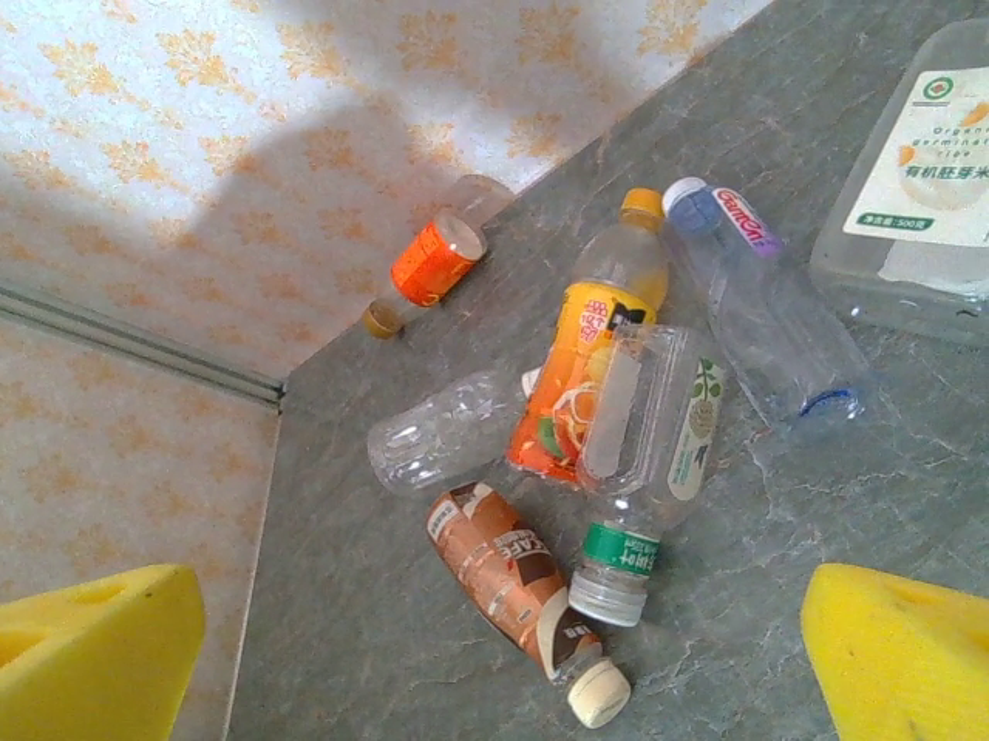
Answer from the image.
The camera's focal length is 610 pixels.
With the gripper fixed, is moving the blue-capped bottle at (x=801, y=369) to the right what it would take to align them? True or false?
false
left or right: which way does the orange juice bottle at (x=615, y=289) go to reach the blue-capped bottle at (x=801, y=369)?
right
